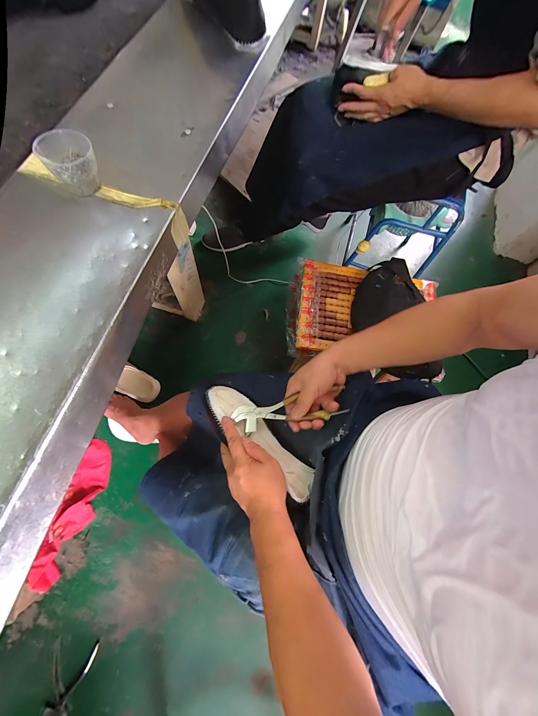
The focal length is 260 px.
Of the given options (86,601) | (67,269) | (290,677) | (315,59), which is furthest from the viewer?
(315,59)

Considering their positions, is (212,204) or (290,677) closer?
(290,677)

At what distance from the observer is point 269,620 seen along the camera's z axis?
282 mm

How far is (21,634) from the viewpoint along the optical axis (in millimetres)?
700

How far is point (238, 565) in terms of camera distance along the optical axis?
39.9 cm

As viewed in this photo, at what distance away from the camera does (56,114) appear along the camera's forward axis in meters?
0.456

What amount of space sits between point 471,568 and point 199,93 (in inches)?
29.24

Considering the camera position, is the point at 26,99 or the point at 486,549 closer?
the point at 486,549

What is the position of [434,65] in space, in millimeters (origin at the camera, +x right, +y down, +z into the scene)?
(383, -678, 604)

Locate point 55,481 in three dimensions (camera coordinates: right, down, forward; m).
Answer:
(-0.231, 0.133, 0.282)

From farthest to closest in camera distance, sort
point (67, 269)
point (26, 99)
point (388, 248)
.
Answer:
point (388, 248) → point (26, 99) → point (67, 269)

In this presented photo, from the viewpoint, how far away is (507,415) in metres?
0.222

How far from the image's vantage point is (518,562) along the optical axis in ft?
0.545

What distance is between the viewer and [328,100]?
0.655 metres

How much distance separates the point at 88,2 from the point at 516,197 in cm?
145.8

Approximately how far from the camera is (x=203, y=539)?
0.424 metres

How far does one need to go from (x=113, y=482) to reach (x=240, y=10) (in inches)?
46.14

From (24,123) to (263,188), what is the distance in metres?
0.650

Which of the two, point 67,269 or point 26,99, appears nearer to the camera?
point 67,269

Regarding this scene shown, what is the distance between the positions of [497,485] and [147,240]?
0.457 metres

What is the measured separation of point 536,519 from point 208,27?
2.968ft

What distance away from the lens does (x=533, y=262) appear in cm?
116.1

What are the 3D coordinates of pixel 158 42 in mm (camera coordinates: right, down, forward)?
(-207, -593, 490)
